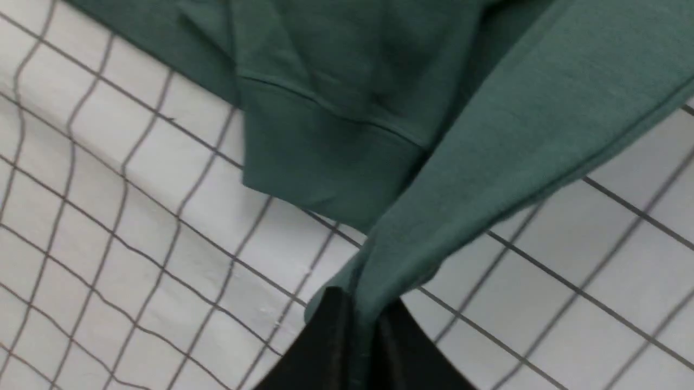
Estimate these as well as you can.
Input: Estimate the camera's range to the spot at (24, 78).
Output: 288 mm.
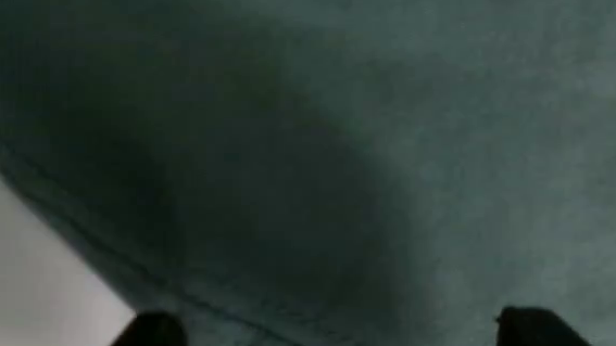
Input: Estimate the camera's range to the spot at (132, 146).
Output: 131 mm.
